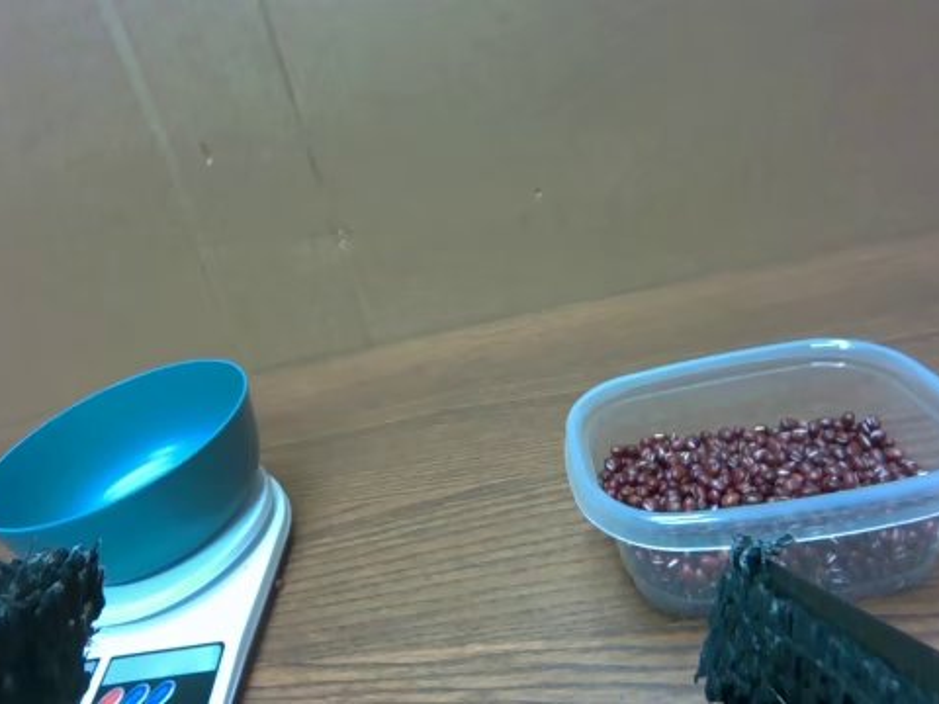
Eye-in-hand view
[INFO] finger alignment to the white scale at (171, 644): Left by 12.6 cm; down by 20.4 cm
[INFO] the blue bowl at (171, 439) distance from fingertips: 40.3 cm
[INFO] forward reach from the gripper tips to the white scale: 16.2 cm
